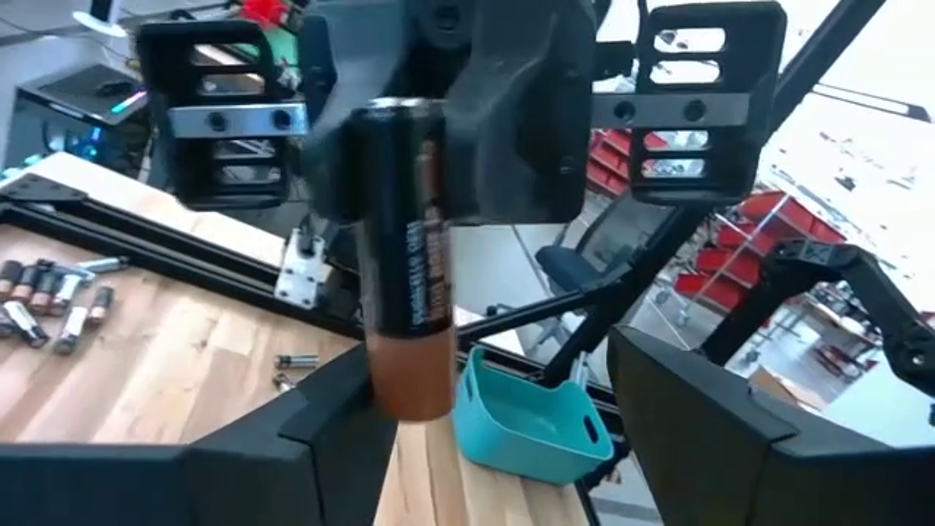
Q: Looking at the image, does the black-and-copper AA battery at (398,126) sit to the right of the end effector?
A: no
